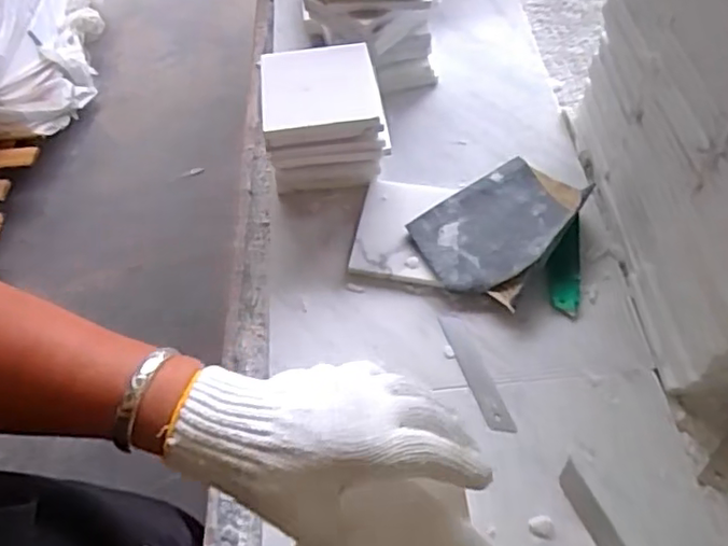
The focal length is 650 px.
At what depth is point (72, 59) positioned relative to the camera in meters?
1.846

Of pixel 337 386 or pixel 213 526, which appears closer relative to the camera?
pixel 337 386

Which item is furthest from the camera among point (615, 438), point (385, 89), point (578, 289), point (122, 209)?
point (122, 209)

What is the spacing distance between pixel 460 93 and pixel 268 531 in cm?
46.1

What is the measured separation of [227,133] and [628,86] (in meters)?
1.474

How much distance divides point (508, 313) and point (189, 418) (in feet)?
0.972

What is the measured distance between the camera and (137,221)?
5.322ft

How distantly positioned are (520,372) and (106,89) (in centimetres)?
188.4

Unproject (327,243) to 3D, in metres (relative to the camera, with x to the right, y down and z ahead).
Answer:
(-0.033, -0.030, 0.601)

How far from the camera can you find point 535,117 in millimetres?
673

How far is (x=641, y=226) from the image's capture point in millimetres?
549

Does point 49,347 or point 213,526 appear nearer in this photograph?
point 49,347

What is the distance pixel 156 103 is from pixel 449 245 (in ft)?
5.436

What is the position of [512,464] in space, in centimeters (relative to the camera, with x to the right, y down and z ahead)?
(10.7, 13.4, 49.7)

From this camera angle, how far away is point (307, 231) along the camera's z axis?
0.613 m

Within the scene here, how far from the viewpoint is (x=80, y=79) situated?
6.053 ft

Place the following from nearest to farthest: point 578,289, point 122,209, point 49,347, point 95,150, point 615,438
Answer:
point 49,347 < point 615,438 < point 578,289 < point 122,209 < point 95,150

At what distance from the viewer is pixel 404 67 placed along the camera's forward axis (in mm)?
680

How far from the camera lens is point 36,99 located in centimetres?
172.0

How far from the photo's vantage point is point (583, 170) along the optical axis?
24.61 inches

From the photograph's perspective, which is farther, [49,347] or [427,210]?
[427,210]

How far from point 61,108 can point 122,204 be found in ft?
1.191

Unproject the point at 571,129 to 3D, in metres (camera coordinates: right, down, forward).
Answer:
(0.211, -0.148, 0.650)
